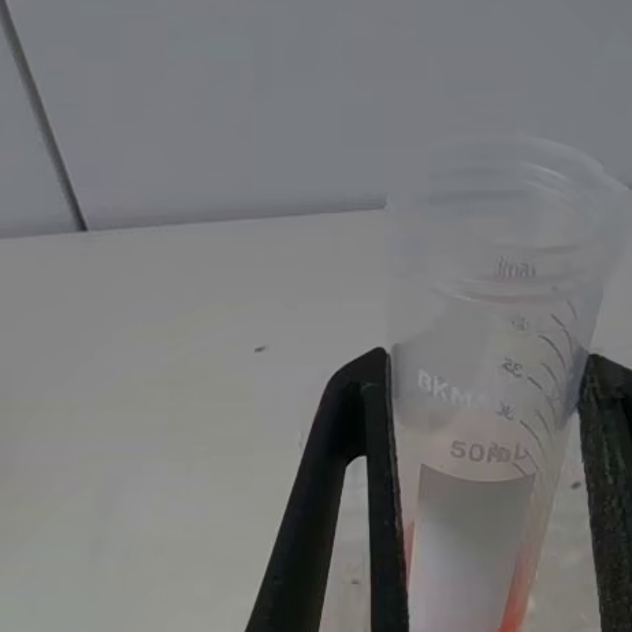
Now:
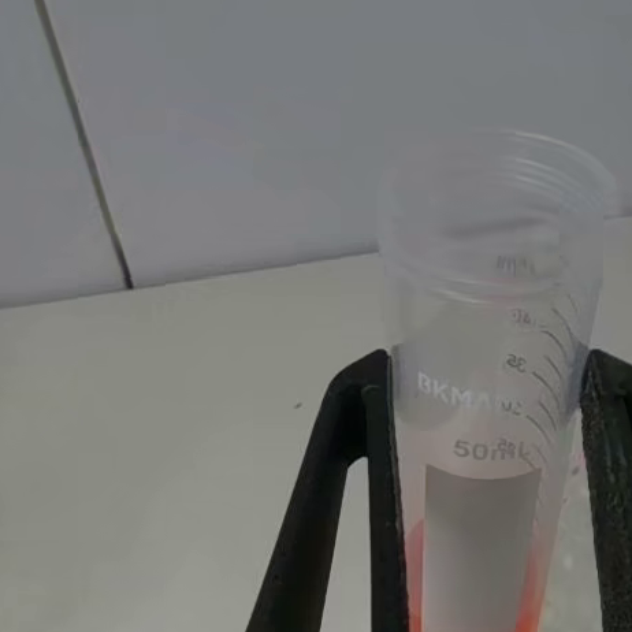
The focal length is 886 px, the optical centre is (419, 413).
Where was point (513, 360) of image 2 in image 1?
moved
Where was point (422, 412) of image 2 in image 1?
moved
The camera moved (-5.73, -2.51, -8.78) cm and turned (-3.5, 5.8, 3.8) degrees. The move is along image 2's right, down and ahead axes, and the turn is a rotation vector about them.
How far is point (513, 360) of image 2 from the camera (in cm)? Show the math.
Same point in image 1: it moved, so can't triangulate
Estimated depth ~ 11.5 cm
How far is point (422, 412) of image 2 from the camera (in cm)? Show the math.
Same point in image 1: it moved, so can't triangulate
Estimated depth ~ 12.3 cm
